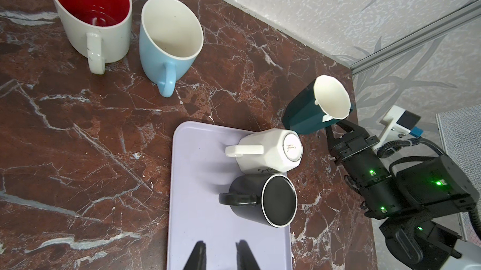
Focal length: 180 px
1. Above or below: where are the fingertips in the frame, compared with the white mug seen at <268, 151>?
Below
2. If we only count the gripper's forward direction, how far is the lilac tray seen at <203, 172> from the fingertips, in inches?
8.8in
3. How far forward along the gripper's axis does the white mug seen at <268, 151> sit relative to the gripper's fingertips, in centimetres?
20.7cm
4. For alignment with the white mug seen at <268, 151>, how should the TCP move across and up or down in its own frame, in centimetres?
Right by 8.2cm, down by 5.3cm
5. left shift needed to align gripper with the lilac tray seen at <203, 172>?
Yes
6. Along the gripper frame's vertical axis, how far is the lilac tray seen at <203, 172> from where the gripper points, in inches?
Down by 4.0in
